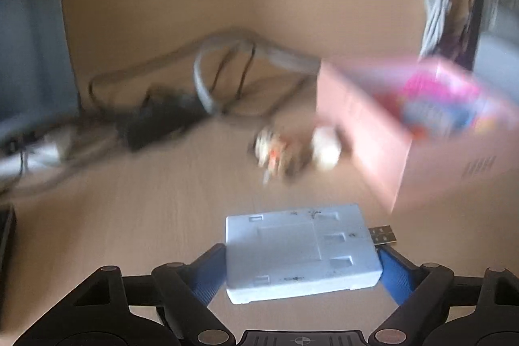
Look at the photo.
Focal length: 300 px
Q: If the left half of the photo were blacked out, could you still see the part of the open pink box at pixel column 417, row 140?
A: yes
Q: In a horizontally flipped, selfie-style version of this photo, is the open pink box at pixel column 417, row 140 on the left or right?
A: left
